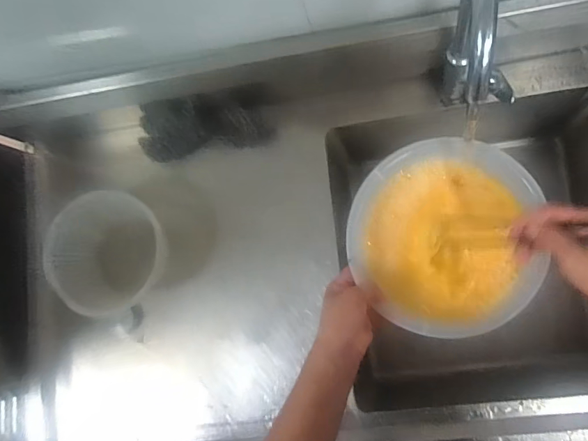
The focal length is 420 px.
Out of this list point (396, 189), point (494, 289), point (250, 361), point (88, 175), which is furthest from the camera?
point (88, 175)

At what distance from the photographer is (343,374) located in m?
0.503

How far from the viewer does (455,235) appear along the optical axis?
58.8 centimetres

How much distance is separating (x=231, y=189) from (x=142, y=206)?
16.1cm

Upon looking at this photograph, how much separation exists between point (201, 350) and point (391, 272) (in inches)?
16.67

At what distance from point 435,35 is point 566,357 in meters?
0.728

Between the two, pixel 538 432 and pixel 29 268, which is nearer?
pixel 538 432

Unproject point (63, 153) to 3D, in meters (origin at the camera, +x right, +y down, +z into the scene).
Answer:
(-0.496, -0.145, 1.005)

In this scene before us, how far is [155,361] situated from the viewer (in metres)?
0.838

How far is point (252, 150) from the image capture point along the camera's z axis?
32.75 inches

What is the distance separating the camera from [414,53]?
73.6cm

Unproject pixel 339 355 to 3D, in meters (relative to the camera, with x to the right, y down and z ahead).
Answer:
(0.057, 0.164, 0.505)

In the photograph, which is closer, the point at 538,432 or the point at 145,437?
the point at 538,432

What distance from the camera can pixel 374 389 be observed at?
933 millimetres

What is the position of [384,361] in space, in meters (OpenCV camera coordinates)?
(0.210, 0.327, 0.947)

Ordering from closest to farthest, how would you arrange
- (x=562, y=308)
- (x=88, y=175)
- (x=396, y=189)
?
(x=396, y=189) → (x=562, y=308) → (x=88, y=175)

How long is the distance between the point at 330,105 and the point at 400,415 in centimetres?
57.3

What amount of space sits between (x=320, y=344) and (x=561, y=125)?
2.520 feet

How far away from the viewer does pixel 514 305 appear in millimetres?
514

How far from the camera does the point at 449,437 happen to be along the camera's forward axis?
2.190 ft

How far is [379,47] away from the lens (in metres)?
0.751

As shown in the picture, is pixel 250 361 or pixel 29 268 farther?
pixel 29 268

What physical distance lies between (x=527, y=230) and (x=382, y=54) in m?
0.440
